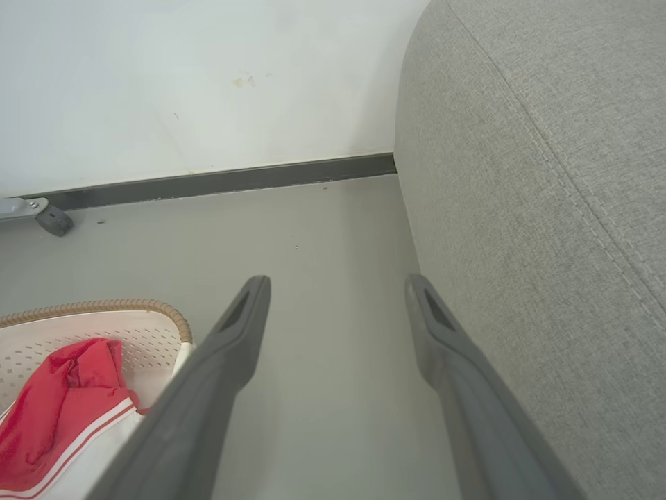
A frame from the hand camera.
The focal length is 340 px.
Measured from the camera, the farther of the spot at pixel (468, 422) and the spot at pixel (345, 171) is the spot at pixel (345, 171).
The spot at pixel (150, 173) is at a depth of 65.1 cm.
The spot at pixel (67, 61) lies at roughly 49.6 cm from the camera.
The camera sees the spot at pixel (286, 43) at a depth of 48.9 cm.
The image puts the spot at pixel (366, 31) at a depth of 47.7 cm.
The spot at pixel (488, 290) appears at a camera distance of 20.2 cm.
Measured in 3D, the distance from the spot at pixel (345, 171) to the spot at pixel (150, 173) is 36.7 cm.
